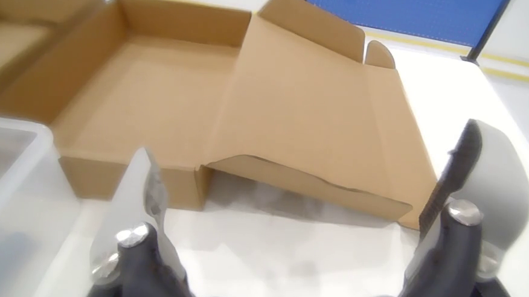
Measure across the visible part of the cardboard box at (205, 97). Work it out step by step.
Real size ≈ 49.3 cm
Edges: (13, 81), (412, 115)
Apparent size = √((412 - 13)² + (115 - 81)²) = 400 px
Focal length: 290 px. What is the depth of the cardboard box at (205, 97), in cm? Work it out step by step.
Distance from the camera = focal length × real size / apparent size = 290 × 49.3 / 400 = 35.7 cm
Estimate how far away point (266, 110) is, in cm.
31.9
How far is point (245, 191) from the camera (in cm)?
31.2
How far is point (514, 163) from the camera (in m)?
0.079
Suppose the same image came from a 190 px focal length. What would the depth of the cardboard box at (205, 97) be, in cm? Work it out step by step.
Distance from the camera = focal length × real size / apparent size = 190 × 49.3 / 400 = 23.4 cm
